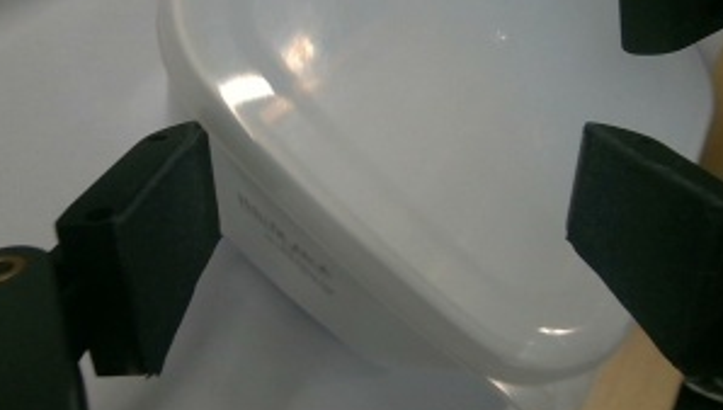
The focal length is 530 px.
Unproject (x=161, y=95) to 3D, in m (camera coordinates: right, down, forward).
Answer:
(-0.059, -0.032, 0.152)

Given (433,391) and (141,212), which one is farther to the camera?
(433,391)

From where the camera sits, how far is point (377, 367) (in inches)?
5.91

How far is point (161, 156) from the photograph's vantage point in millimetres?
86

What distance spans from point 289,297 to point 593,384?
0.101 m

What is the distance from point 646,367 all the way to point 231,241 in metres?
0.148

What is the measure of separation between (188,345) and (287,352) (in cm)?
2.6

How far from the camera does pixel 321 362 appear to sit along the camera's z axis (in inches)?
5.71

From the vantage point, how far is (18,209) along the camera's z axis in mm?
129

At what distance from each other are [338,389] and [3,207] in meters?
0.097

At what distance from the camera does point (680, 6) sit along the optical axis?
0.405ft

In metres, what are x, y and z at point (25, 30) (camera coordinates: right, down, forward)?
(-0.095, -0.049, 0.144)

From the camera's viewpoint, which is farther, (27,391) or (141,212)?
(141,212)

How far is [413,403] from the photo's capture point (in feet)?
0.493

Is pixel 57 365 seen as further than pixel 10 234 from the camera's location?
No

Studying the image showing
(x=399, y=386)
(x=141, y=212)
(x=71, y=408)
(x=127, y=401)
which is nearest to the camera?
(x=71, y=408)

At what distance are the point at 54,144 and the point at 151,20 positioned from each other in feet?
0.162

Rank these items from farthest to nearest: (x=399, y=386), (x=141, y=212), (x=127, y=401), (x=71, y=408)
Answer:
(x=399, y=386) > (x=127, y=401) > (x=141, y=212) > (x=71, y=408)

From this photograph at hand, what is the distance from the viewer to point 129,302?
0.070 m

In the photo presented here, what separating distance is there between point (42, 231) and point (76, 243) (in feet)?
0.241

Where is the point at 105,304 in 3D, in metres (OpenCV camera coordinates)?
(-0.034, 0.013, 0.070)

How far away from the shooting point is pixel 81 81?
145 mm

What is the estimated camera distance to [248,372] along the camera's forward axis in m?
0.137
